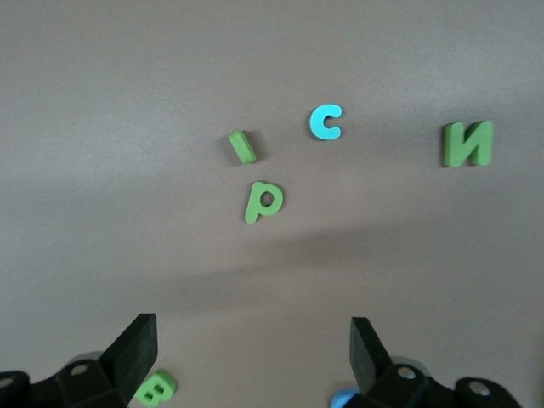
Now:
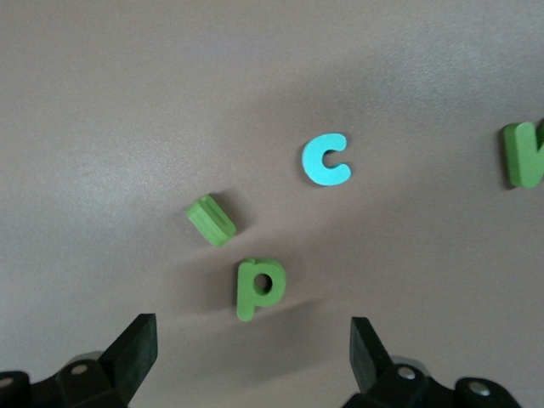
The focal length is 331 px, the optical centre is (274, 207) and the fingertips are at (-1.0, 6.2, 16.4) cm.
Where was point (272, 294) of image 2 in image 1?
[272, 207]
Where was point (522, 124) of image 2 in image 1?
[456, 123]
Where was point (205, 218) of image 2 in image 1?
[240, 141]
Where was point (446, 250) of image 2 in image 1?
[395, 201]
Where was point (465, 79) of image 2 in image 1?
[427, 87]
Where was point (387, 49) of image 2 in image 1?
[380, 56]
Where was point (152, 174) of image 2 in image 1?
[206, 110]
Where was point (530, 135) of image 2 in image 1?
[460, 132]
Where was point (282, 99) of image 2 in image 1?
[304, 76]
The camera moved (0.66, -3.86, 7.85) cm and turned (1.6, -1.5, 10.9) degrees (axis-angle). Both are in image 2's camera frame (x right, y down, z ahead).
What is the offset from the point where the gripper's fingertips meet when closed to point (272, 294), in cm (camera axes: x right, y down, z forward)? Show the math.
Match in image 1: (272, 207)
Lens distortion: small
Without the rotation = (272, 207) rotated by (-1.6, 1.5, -10.9) degrees = (282, 216)
Parallax in y = 216 - 294 = -78 px
Pixels from centre = 216 - 207 = 9 px
Depth = (focal length · move down - pixels from centre · move ahead) / parallax = (331 · (-3.86) - 9 · 7.85) / (-78) = (-1277.66 - 70.65) / (-78) = -1348.31 / (-78) = 17.3 cm
Right of the camera = (x - centre x) · depth / focal length = (272 - 274) · 17.3 / 331 = -0.1 cm
Down from the camera = (y - centre y) · depth / focal length = (294 - 207) · 17.3 / 331 = 4.5 cm
From the fingertips = (right, down, depth) - fingertips = (-0.1, 4.5, 17.3) - (-1.0, 6.2, 16.4) = (0.9, -1.7, 0.9) cm
Would the fingertips close on that exact spot? maybe
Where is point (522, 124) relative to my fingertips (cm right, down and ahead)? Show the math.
Match in image 1: (456, 123)
Lens distortion: small
Without the rotation = (456, 123) rotated by (-1.6, 1.5, -10.9) degrees = (447, 98)
Parallax in x = 447 - 522 = -75 px
Pixels from centre = 447 - 274 = 173 px
Depth = (focal length · move right - pixels from centre · move ahead) / parallax = (331 · 0.66 - 173 · 7.85) / (-75) = (218.46 - 1358.05) / (-75) = -1139.59 / (-75) = 15.2 cm
Right of the camera = (x - centre x) · depth / focal length = (522 - 274) · 15.2 / 331 = 11.4 cm
Down from the camera = (y - centre y) · depth / focal length = (124 - 207) · 15.2 / 331 = -3.8 cm
From the fingertips = (right, down, depth) - fingertips = (11.4, -3.8, 15.2) - (-1.0, 6.2, 16.4) = (12.4, -10.0, -1.2) cm
Would the fingertips close on that exact spot? no
